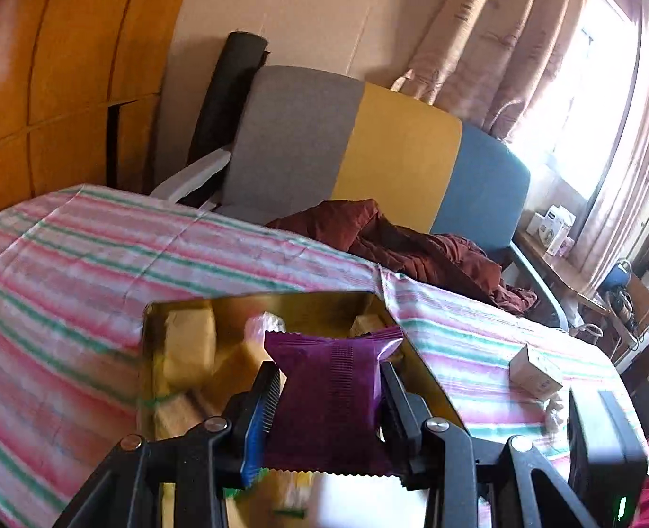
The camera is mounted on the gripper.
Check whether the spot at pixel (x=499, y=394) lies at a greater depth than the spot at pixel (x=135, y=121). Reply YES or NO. NO.
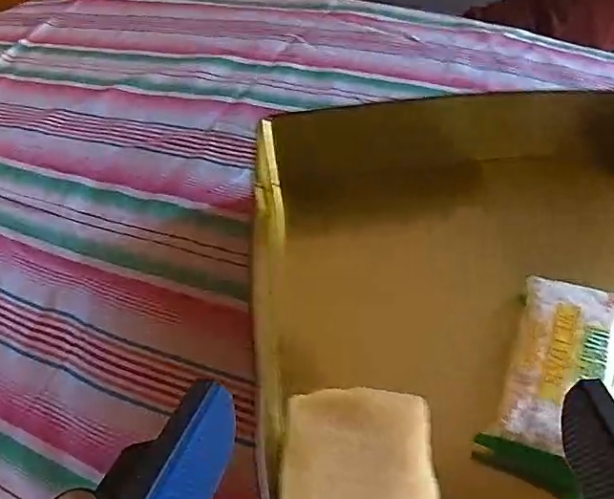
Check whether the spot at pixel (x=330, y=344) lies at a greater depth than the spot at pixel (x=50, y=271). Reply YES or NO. NO.
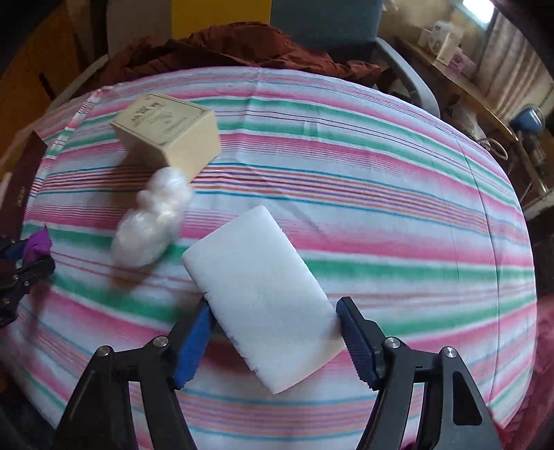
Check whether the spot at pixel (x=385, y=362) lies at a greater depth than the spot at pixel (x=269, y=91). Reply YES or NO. NO.
